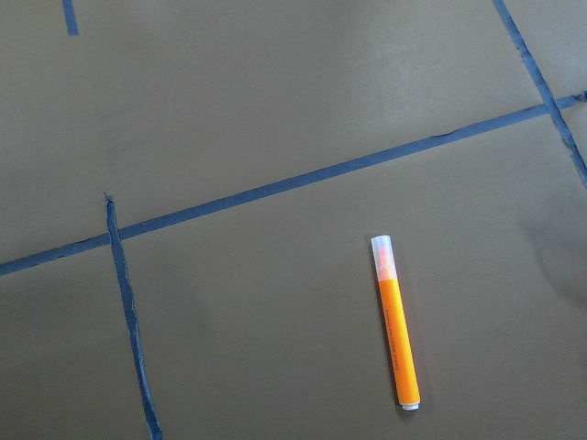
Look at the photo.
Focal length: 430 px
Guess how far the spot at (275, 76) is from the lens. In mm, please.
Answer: Maybe 394 mm.
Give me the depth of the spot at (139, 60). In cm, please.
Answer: Its depth is about 40.2 cm.
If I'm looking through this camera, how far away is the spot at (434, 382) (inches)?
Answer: Roughly 13.0 in.
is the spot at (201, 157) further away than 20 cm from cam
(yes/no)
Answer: yes
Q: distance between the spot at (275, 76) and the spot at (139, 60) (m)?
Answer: About 0.130 m.
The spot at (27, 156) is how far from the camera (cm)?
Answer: Roughly 38.3 cm.
